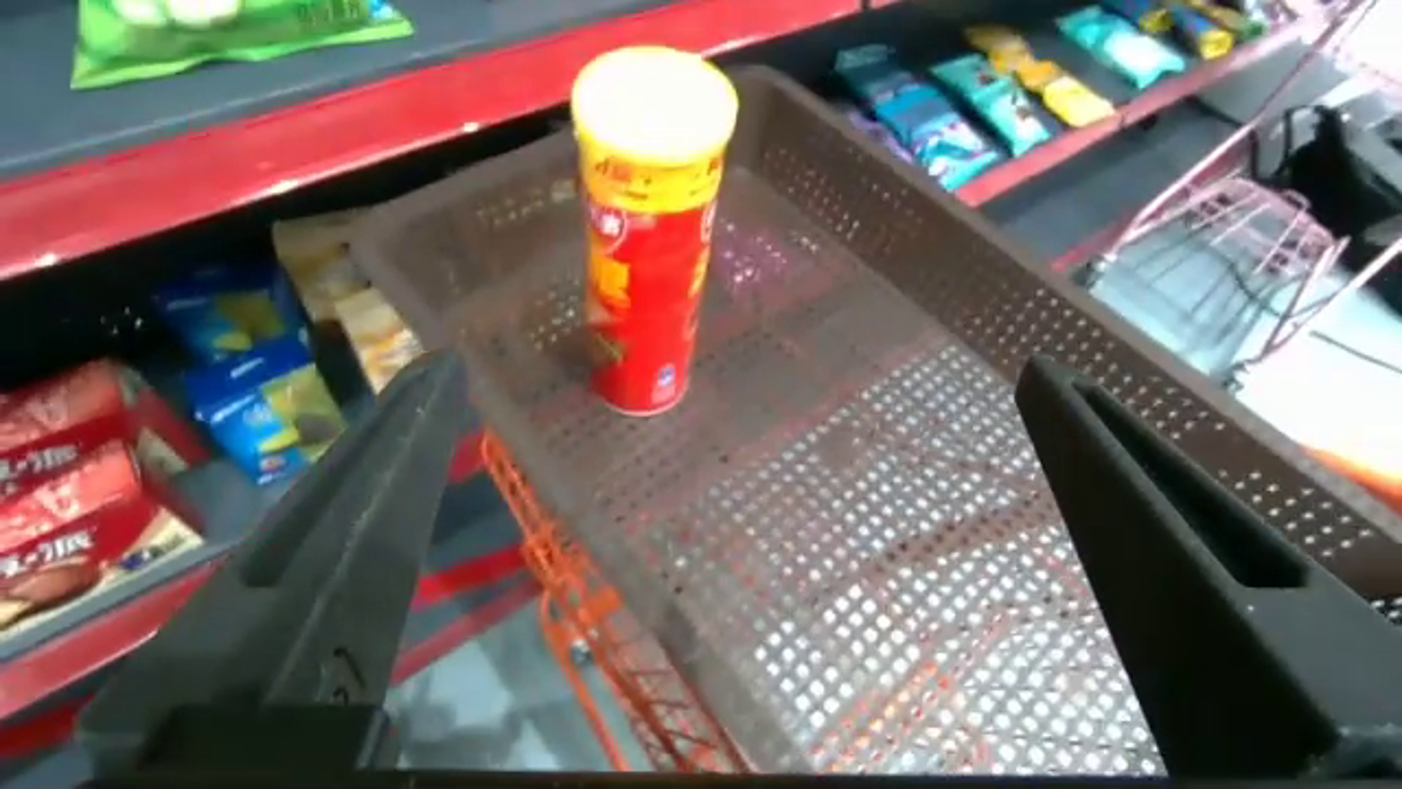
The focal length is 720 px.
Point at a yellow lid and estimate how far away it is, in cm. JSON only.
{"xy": [653, 101], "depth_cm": 29.8}
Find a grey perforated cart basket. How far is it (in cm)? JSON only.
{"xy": [943, 505], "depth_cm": 44.6}
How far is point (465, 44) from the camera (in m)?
0.42
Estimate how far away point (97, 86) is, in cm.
36.5
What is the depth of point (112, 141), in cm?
35.1
